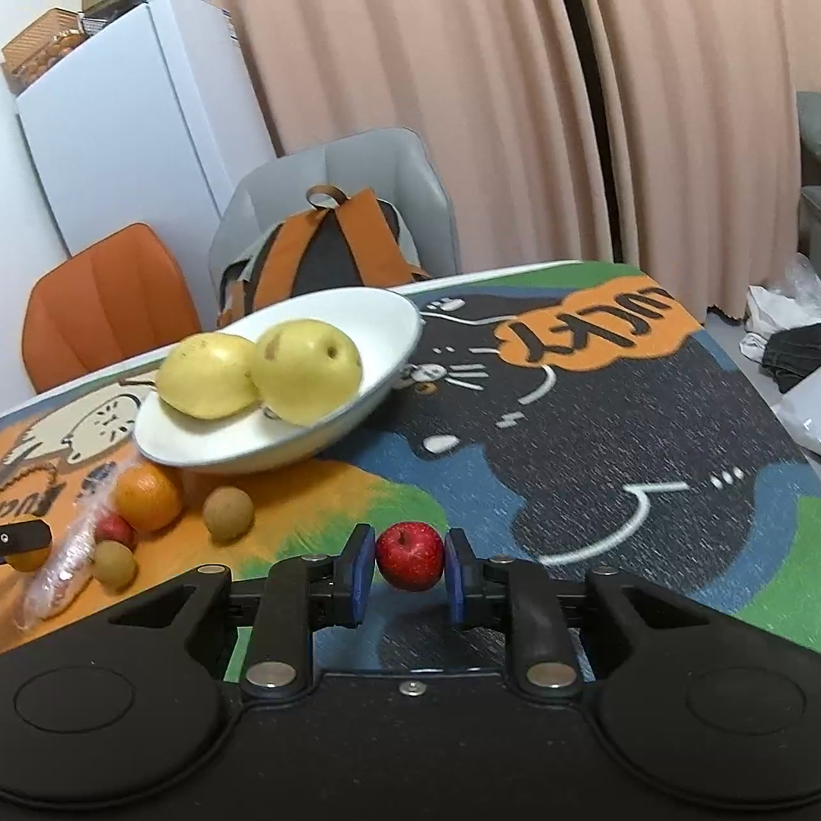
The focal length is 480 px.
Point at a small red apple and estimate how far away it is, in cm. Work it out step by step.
Pixel: (410, 555)
Edges: (410, 521), (410, 591)
Size in pixels = 591 - 521 = 70 px
Physical size ≈ 1.9 cm
Depth = focal length × physical size / size in pixels = 480 × 1.9 / 70 = 13.0 cm
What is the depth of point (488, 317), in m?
0.361
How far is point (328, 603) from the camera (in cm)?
9.5
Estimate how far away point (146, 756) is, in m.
0.036
